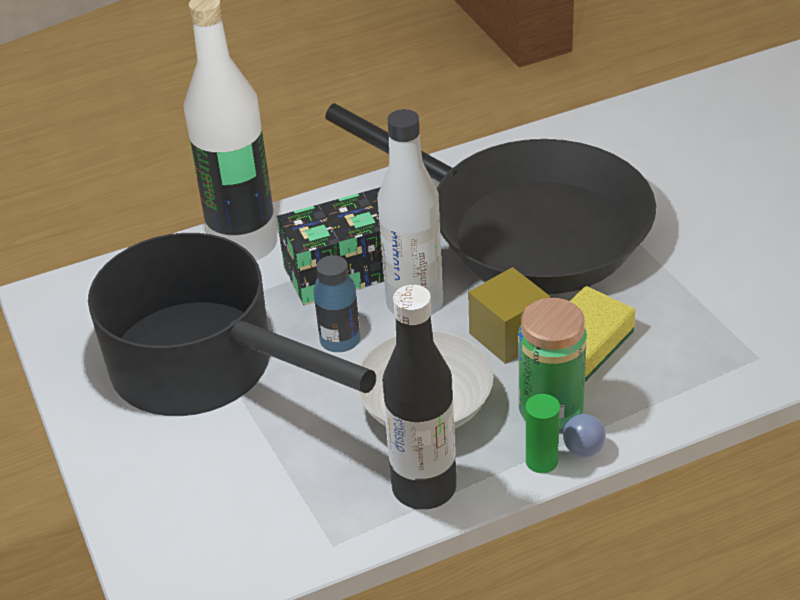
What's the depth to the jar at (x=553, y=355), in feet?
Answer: It's 4.3 feet away.
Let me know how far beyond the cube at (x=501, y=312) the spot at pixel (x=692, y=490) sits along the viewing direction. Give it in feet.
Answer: 3.4 feet farther.
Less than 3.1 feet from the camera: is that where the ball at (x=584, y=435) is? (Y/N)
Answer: N.
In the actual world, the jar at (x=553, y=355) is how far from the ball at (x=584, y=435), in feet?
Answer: Estimated: 0.3 feet.
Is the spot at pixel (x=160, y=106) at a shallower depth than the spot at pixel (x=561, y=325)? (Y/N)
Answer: N.
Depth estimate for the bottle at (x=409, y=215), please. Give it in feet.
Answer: It's about 4.6 feet away.
